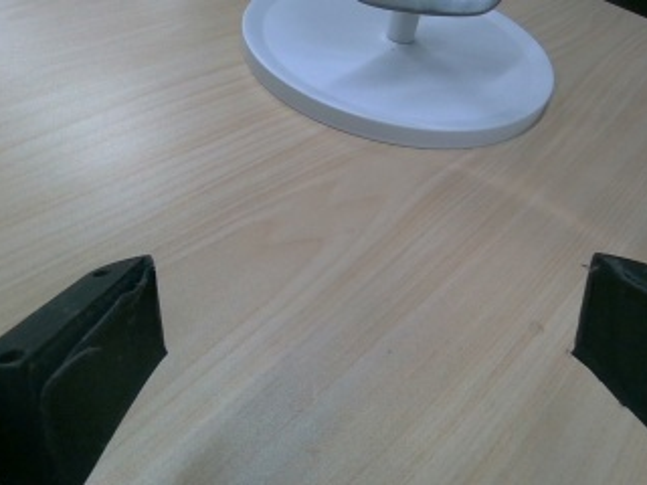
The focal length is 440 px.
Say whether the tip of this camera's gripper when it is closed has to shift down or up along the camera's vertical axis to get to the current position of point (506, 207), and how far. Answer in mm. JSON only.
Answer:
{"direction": "up", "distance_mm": 24}

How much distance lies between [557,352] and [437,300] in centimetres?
4.8

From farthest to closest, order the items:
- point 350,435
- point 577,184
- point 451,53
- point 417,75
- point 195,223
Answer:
point 451,53, point 417,75, point 577,184, point 195,223, point 350,435

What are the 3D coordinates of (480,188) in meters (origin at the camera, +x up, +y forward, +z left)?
(0.027, 0.219, -0.078)

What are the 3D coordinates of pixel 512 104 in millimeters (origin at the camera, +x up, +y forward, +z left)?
(81, 254, -110)

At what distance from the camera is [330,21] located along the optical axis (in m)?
0.293

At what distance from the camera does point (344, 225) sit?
19.2 cm

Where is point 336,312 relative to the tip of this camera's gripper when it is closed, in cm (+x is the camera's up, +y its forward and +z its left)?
(-2.0, 5.1, 0.6)

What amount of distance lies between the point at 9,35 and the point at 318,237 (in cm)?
22.8

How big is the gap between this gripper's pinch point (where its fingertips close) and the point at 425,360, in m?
0.062

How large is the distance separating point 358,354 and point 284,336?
27 mm

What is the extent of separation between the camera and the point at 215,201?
0.628 ft

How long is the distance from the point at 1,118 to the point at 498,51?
0.969 ft

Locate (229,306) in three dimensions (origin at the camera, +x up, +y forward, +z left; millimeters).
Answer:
(-23, 160, 34)

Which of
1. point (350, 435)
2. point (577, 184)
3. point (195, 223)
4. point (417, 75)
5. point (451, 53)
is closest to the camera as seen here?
point (350, 435)

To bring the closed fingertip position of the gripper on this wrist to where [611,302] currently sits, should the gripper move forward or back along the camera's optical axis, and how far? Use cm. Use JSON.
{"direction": "back", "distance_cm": 3.2}

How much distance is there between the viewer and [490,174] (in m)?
0.227

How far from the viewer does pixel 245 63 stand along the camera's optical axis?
0.869 ft

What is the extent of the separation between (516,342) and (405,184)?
88 millimetres

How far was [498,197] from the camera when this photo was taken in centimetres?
21.6

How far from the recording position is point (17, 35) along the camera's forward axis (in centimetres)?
25.5

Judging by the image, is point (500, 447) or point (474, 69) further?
point (474, 69)

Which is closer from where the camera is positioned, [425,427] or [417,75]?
[425,427]

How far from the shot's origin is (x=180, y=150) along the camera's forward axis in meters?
0.209

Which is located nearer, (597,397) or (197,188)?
(597,397)

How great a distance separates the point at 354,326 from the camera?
0.528ft

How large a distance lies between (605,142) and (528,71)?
0.066 m
